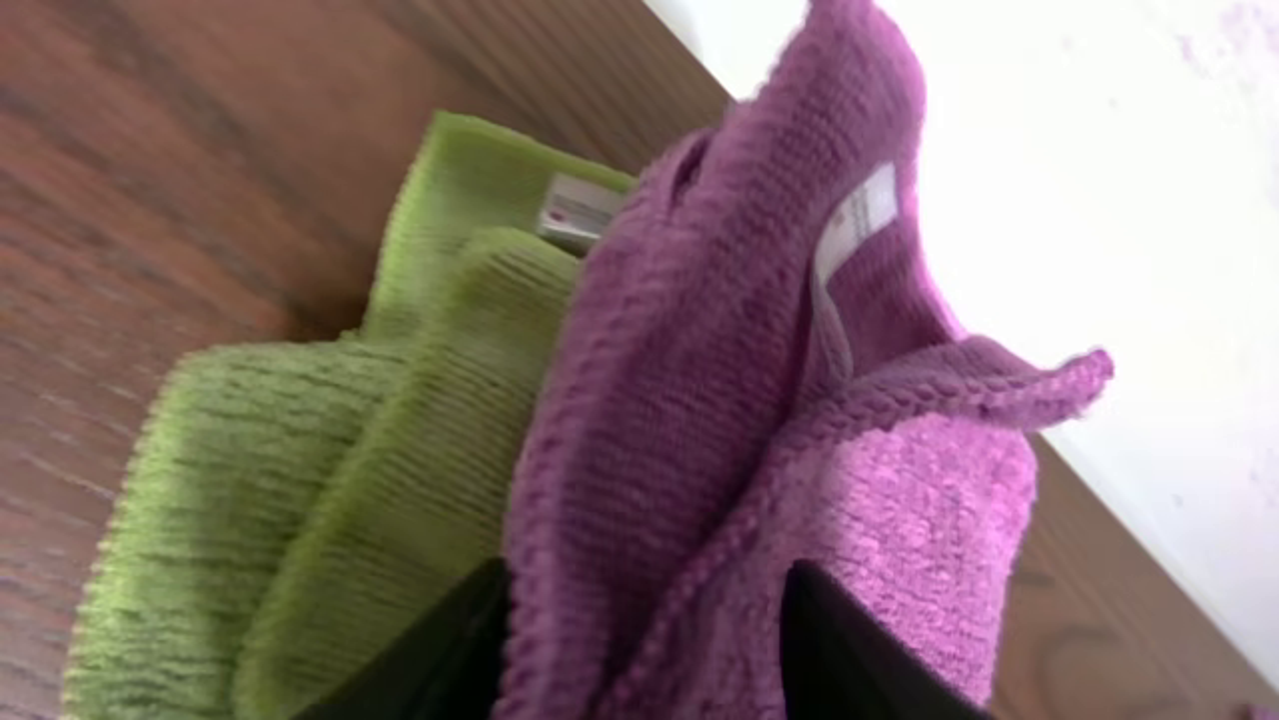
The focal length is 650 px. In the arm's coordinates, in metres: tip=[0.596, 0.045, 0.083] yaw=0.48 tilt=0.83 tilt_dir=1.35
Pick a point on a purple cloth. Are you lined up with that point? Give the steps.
Purple cloth: at (730, 459)
Where the gripper would land if lowered vertically: (638, 591)
Error right in the picture ≈ 0.017 m
Error up in the picture ≈ 0.019 m
Picture right, in the arm's axes = (cos(yaw), sin(yaw)) = (cos(0.48), sin(0.48)) = (0.887, 0.462)
Picture up, in the arm's axes = (-sin(yaw), cos(yaw)) = (-0.462, 0.887)
Move = error right × picture right + error up × picture up = 0.017 × (0.887, 0.462) + 0.019 × (-0.462, 0.887) = (0.006, 0.025) m
Goal = tip + move = (0.596, 0.045) + (0.006, 0.025) = (0.602, 0.070) m
Distance to move = √(0.006² + 0.025²) = 0.026 m
Lined up (within 0.02 m)? 0.026 ≥ 0.02, so no
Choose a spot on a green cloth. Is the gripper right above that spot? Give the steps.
Green cloth: at (312, 501)
Where the gripper would land if lowered vertically: (638, 591)
Error right in the picture ≈ -0.038 m
Error up in the picture ≈ 0.011 m
Picture right, in the arm's axes = (cos(yaw), sin(yaw)) = (cos(0.48), sin(0.48)) = (0.887, 0.462)
Picture up, in the arm's axes = (-sin(yaw), cos(yaw)) = (-0.462, 0.887)
Move = error right × picture right + error up × picture up = -0.038 × (0.887, 0.462) + 0.011 × (-0.462, 0.887) = (-0.039, -0.008) m
Goal = tip + move = (0.596, 0.045) + (-0.039, -0.008) = (0.557, 0.037) m
Distance to move = √((-0.039)² + (-0.008)²) = 0.040 m
Lined up (within 0.02 m)? 0.040 ≥ 0.02, so no
